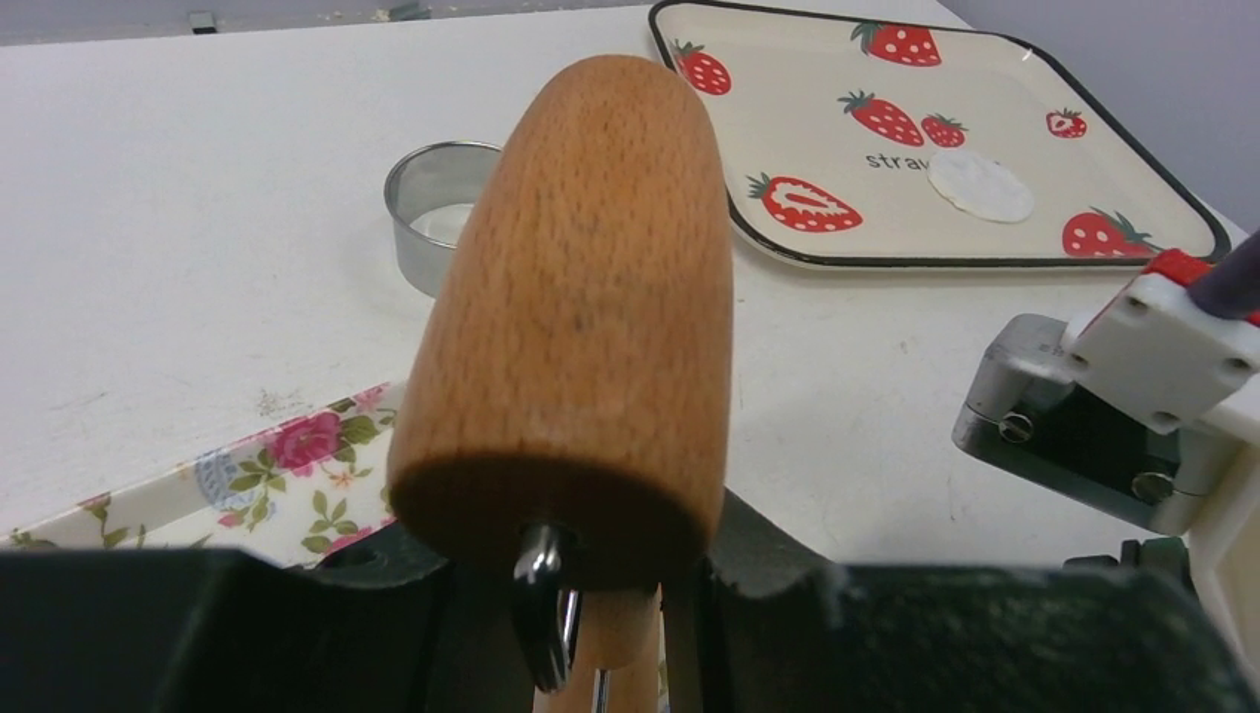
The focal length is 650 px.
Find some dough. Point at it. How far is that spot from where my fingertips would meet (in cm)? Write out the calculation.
Where the fingertips would meet: pixel (604, 438), depth: about 14.9 cm
Dough: pixel (978, 184), depth: about 41.7 cm
Forward = object depth - fingertip depth = 41.7 - 14.9 = 26.8 cm
Right of the fingertips: about 23.5 cm
Down from the fingertips: about -13.5 cm
Distance = sqrt(forward^2 + right^2 + down^2) = sqrt(26.8^2 + 23.5^2 + (-13.5)^2) = 38.1 cm
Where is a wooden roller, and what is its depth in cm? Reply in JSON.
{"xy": [562, 422], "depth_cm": 6.3}
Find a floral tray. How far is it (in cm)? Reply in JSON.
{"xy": [277, 496], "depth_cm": 22.1}
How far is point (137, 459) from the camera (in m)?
0.220
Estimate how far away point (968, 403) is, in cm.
12.4
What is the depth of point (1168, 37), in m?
0.501
